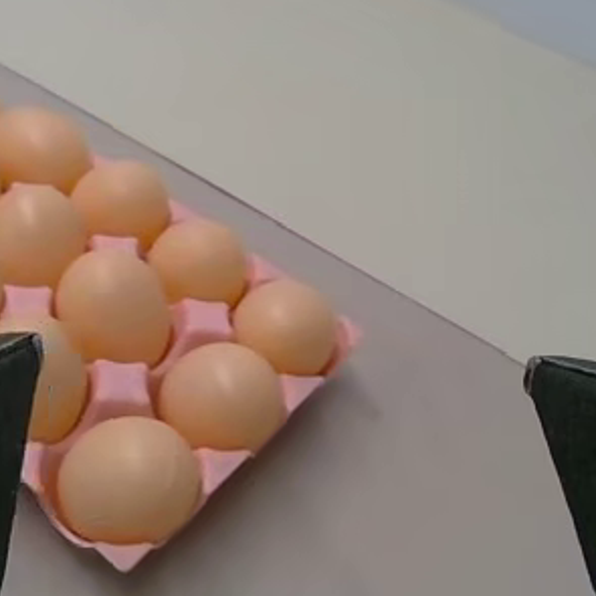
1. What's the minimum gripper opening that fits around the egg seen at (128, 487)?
approximately 4.0 centimetres
